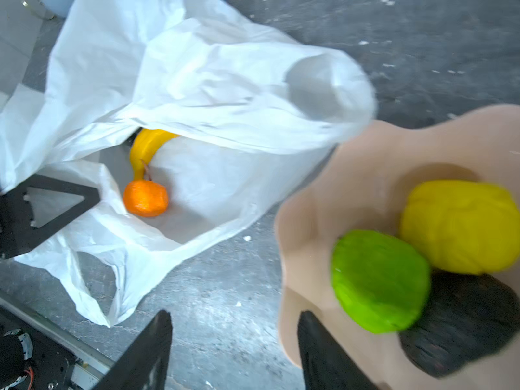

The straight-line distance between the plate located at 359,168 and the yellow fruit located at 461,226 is 80mm.
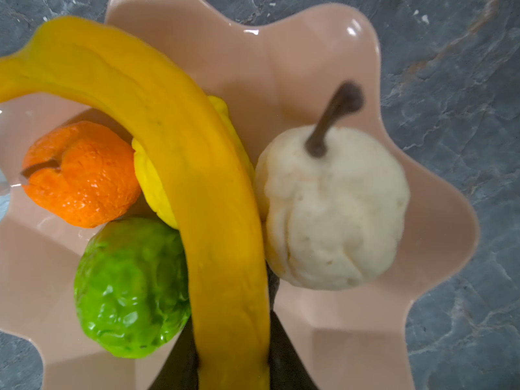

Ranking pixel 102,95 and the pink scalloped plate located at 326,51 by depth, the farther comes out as the pink scalloped plate located at 326,51.
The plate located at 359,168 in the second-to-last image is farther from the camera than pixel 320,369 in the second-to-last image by 141mm.
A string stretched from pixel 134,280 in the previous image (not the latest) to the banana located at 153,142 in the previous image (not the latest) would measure 171mm.
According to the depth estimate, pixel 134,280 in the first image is 258mm from the camera.
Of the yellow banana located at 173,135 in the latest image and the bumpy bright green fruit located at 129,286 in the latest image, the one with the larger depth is the bumpy bright green fruit.
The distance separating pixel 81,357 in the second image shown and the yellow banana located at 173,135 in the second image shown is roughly 158mm.
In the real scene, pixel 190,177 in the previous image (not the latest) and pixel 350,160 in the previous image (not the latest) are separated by 195mm, point to point.
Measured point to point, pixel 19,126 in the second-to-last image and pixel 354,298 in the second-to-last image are 298mm apart.
